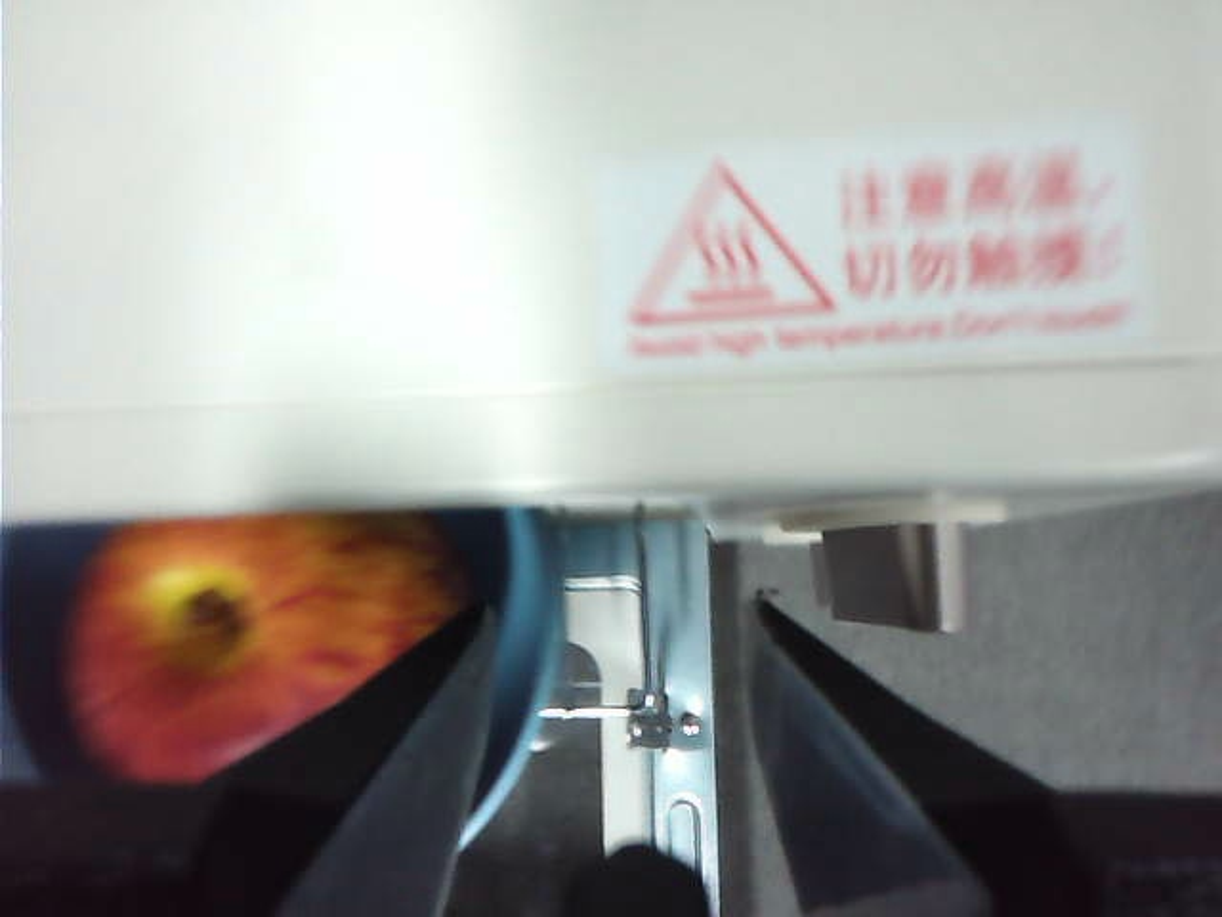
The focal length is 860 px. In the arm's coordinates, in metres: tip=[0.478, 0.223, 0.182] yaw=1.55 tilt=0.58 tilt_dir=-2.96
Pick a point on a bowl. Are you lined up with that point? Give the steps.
Bowl: at (526, 669)
Spot straight below the gripper: (678, 623)
Gap right in the picture ≈ -0.024 m
Gap up in the picture ≈ -0.009 m
Picture right, in the arm's axes = (cos(yaw), sin(yaw)) = (cos(1.55), sin(1.55)) = (0.021, 1.000)
Picture up, in the arm's axes = (-sin(yaw), cos(yaw)) = (-1.000, 0.021)
Move = gap right × picture right + gap up × picture up = -0.024 × (0.021, 1.000) + (-0.009) × (-1.000, 0.021) = (0.008, -0.024) m
New position = tip + move = (0.478, 0.223) + (0.008, -0.024) = (0.486, 0.199) m
Length of the move = √(0.008² + (-0.024)²) = 0.025 m
Lined up (within 0.02 m)? 0.025 ≥ 0.02, so no
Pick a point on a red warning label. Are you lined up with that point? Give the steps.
Red warning label: at (879, 258)
Spot straight below the gripper: (678, 623)
Gap right in the picture ≈ 0.032 m
Gap up in the picture ≈ 0.038 m
Picture right, in the arm's axes = (cos(yaw), sin(yaw)) = (cos(1.55), sin(1.55)) = (0.021, 1.000)
Picture up, in the arm's axes = (-sin(yaw), cos(yaw)) = (-1.000, 0.021)
Move = gap right × picture right + gap up × picture up = 0.032 × (0.021, 1.000) + 0.038 × (-1.000, 0.021) = (-0.037, 0.033) m
New position = tip + move = (0.478, 0.223) + (-0.037, 0.033) = (0.441, 0.256) m
Length of the move = √((-0.037)² + 0.033²) = 0.050 m
Lined up (within 0.02 m)? 0.050 ≥ 0.02, so no
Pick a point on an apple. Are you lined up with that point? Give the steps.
Apple: at (249, 640)
Spot straight below the gripper: (678, 623)
Gap right in the picture ≈ -0.070 m
Gap up in the picture ≈ -0.003 m
Picture right, in the arm's axes = (cos(yaw), sin(yaw)) = (cos(1.55), sin(1.55)) = (0.021, 1.000)
Picture up, in the arm's axes = (-sin(yaw), cos(yaw)) = (-1.000, 0.021)
Move = gap right × picture right + gap up × picture up = -0.070 × (0.021, 1.000) + (-0.003) × (-1.000, 0.021) = (0.002, -0.070) m
New position = tip + move = (0.478, 0.223) + (0.002, -0.070) = (0.480, 0.153) m
Length of the move = √(0.002² + (-0.070)²) = 0.070 m
Lined up (within 0.02 m)? 0.070 ≥ 0.02, so no
